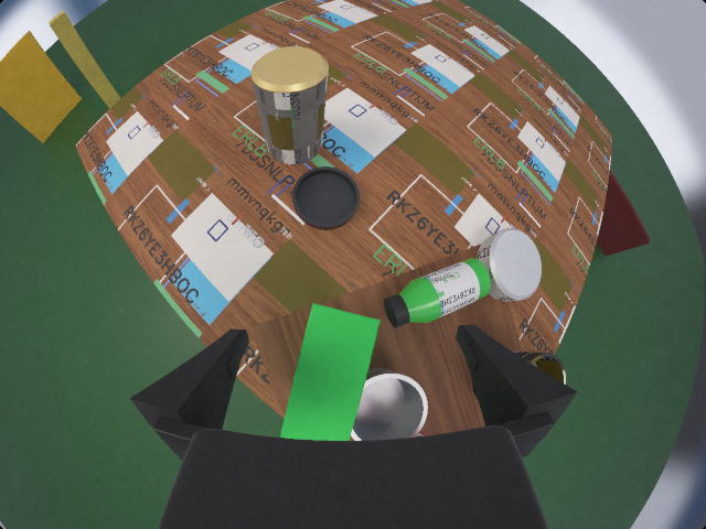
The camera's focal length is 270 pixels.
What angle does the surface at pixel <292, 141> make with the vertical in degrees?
0 deg

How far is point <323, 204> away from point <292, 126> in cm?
9.2 cm

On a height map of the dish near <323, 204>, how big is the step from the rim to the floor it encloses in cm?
0.8 cm

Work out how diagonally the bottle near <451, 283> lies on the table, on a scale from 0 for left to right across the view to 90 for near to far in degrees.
20 deg

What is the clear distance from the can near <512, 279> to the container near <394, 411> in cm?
13.7 cm

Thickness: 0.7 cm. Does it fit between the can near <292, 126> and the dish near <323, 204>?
Yes

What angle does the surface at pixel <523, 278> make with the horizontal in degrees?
0 deg

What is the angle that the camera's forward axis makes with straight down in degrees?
14 deg

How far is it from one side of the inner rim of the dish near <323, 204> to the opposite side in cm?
6.3 cm

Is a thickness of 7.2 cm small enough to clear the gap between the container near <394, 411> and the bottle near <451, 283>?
No

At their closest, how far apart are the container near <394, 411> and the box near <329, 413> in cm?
0.7 cm

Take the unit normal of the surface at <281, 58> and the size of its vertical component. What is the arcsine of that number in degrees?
90 deg

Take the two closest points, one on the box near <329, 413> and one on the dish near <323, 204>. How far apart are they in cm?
8.2 cm

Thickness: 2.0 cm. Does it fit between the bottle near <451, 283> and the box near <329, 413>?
Yes

